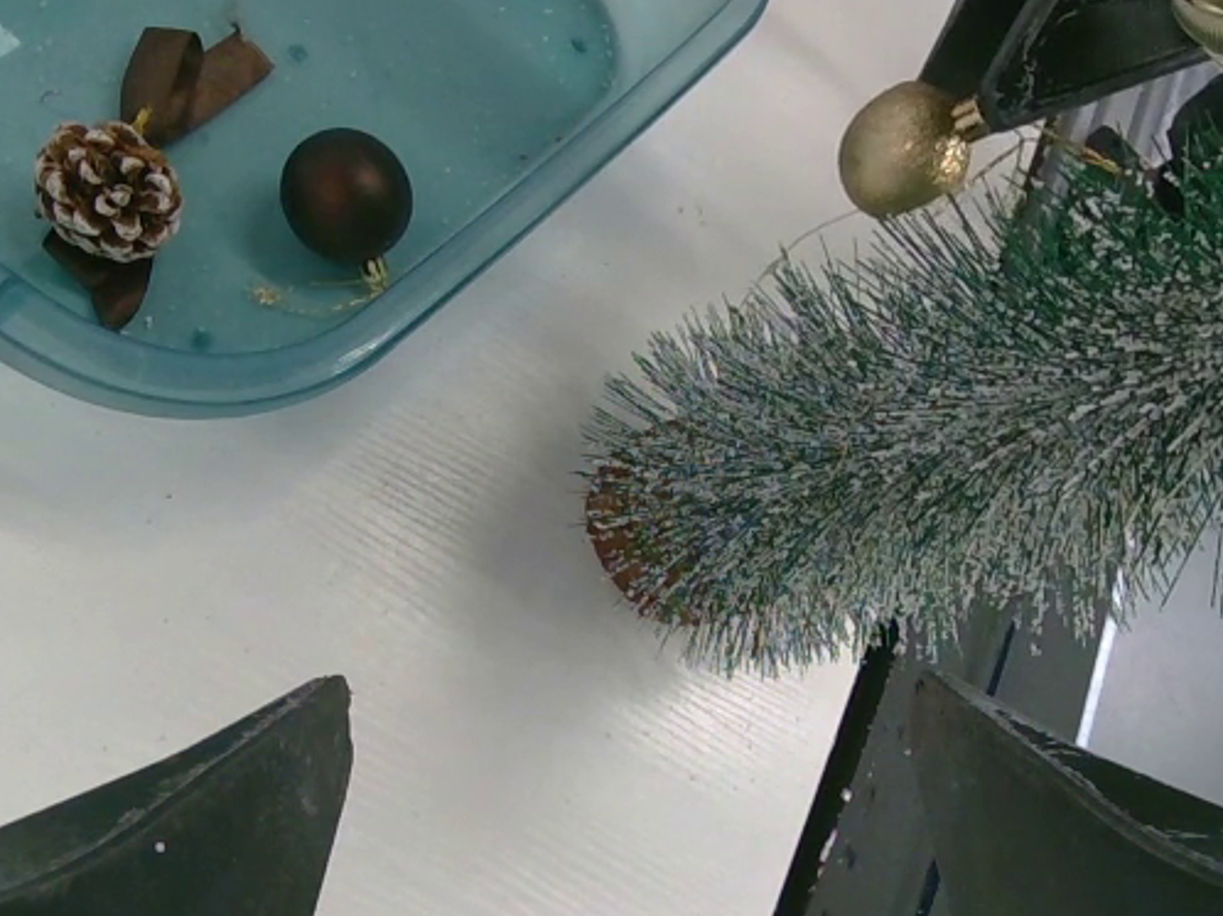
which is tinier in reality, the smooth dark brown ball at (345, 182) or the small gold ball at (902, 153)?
small gold ball
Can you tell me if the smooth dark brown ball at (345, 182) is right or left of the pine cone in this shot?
right
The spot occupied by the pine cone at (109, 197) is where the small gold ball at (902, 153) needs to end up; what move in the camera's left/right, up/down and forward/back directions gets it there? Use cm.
left by 25.0 / down by 0.0 / forward by 3.1
